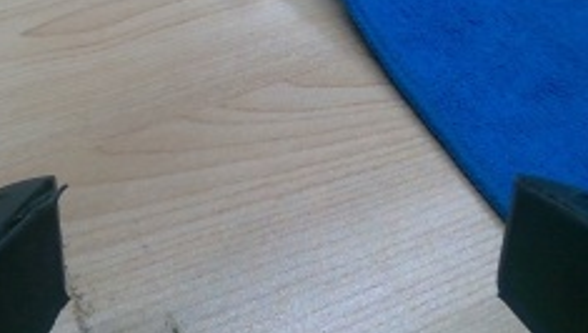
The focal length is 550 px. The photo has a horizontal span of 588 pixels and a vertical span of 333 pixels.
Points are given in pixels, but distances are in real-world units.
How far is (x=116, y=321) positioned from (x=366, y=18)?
0.424 ft

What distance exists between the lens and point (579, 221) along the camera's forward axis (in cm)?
8.4

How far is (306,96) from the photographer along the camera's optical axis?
17.4 cm

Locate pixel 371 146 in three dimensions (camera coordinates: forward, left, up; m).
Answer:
(0.166, -0.022, 0.006)

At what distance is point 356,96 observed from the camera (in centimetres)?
17.7

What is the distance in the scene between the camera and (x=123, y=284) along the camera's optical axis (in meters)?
0.133

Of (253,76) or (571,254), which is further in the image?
(253,76)

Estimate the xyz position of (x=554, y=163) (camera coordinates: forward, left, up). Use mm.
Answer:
(171, -76, 1)

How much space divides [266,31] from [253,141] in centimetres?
4.7

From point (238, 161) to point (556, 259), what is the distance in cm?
9.0

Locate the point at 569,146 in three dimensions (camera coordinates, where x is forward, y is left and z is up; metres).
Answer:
(0.176, -0.082, 0.006)

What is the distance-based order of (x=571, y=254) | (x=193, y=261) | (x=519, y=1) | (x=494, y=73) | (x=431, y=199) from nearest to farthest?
(x=571, y=254) → (x=193, y=261) → (x=431, y=199) → (x=494, y=73) → (x=519, y=1)

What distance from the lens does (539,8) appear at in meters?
0.209

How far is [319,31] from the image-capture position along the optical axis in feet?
0.625

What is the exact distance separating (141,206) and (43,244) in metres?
0.064

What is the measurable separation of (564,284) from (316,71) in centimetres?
11.0

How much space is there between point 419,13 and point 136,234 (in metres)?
0.126

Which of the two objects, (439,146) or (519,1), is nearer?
(439,146)

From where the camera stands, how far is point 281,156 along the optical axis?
6.31 inches

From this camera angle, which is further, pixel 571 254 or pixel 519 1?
pixel 519 1

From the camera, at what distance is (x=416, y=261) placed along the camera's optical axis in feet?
0.486

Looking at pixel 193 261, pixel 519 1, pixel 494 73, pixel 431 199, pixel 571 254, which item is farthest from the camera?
pixel 519 1

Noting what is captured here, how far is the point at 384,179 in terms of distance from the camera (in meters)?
0.161
